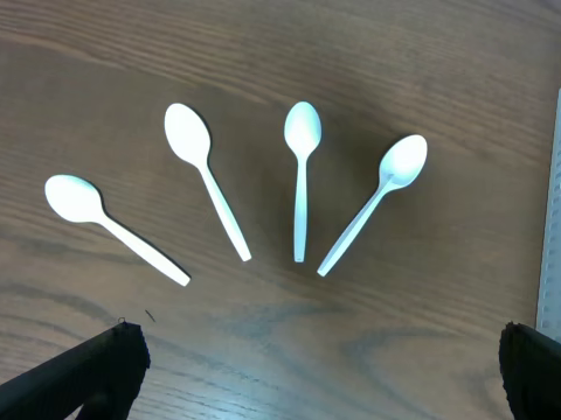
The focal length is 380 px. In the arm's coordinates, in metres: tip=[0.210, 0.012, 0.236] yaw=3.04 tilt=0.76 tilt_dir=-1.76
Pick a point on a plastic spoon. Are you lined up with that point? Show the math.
Plastic spoon: at (187, 132)
Spot straight below the gripper: (293, 333)
Gap right in the image ≈ -0.108 m
Gap up in the image ≈ 0.184 m
Image right, in the arm's axes = (cos(yaw), sin(yaw)) = (cos(3.04), sin(3.04)) = (-0.995, 0.101)
Image up, in the arm's axes = (-sin(yaw), cos(yaw)) = (-0.101, -0.995)
Move = gap right · image right + gap up · image up = -0.108 · (-0.995, 0.101) + 0.184 · (-0.101, -0.995) = (0.089, -0.194) m
Goal = tip + move = (0.210, 0.012) + (0.089, -0.194) = (0.299, -0.182) m
Length of the move = √(0.089² + (-0.194)²) = 0.213 m
Lined up (within 0.02 m)? 0.213 ≥ 0.02, so no
